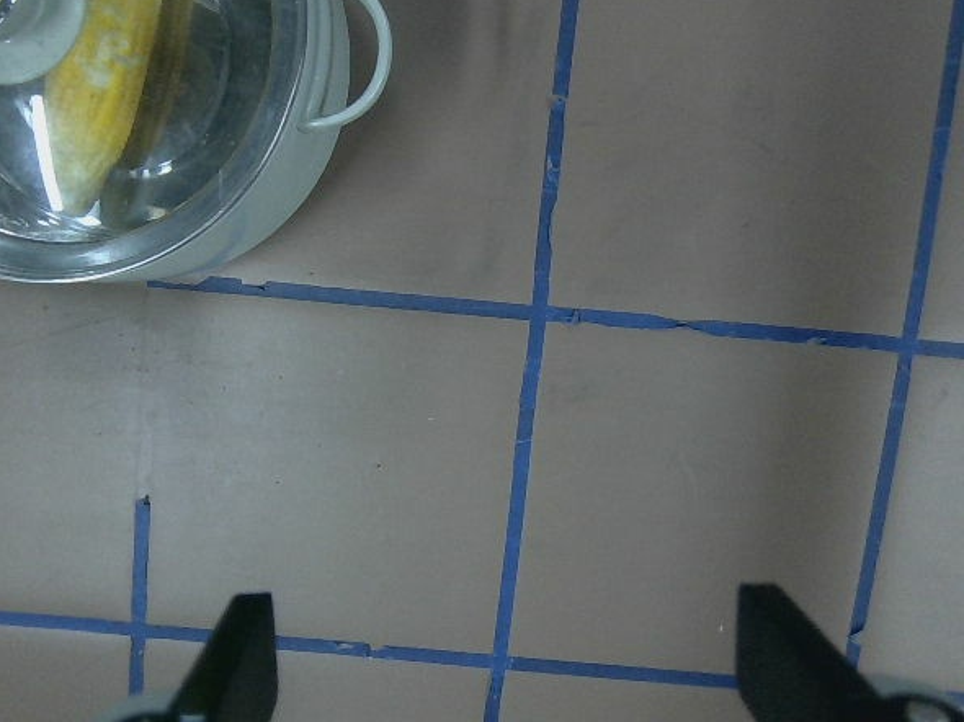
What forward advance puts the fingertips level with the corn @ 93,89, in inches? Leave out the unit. 9.2
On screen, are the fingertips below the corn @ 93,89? yes
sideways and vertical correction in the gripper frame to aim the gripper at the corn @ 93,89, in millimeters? left by 187 / up by 153
